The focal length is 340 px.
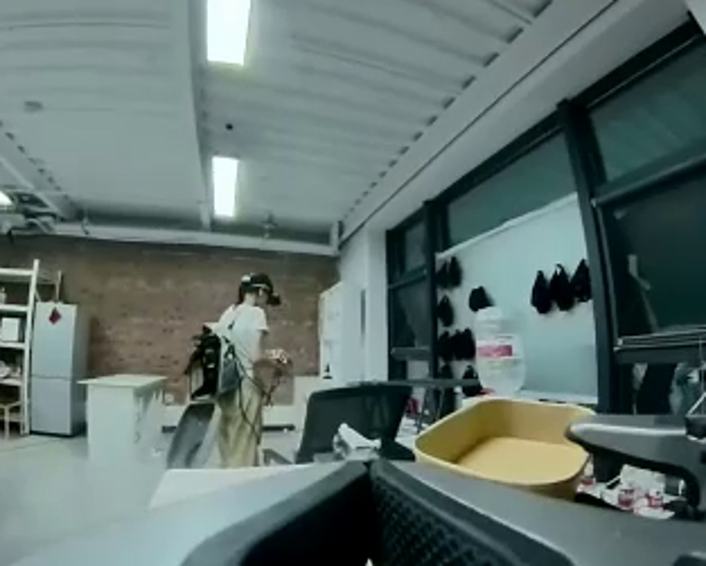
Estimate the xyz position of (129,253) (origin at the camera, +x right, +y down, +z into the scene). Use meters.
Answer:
(-3.708, -0.511, 5.162)

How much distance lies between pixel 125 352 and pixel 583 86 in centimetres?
656.4

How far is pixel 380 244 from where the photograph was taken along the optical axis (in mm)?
5258

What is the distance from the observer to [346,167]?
13.519 ft

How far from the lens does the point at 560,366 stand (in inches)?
89.03

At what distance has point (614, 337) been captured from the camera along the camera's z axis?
1792 mm

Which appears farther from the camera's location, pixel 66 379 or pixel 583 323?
pixel 66 379

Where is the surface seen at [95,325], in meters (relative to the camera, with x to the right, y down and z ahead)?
(-4.122, 0.651, 4.766)

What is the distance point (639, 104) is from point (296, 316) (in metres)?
5.475

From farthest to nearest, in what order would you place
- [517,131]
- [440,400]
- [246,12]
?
[440,400] → [517,131] → [246,12]

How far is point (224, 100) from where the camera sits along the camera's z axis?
9.298 feet

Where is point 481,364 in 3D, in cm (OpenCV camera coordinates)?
(79.7, 50.3, 200.3)

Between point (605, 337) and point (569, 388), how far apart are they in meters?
0.557

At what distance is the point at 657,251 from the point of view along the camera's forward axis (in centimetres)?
169.7

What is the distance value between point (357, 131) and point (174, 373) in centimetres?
453.3

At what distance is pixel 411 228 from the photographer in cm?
506.2

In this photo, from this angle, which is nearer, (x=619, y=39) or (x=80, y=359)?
(x=619, y=39)

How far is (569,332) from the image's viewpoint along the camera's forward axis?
222.2cm

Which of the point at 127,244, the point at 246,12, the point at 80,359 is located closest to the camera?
the point at 246,12

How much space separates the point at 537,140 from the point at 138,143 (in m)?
4.050

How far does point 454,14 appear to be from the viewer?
1.977 meters

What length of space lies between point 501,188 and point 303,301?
156.41 inches
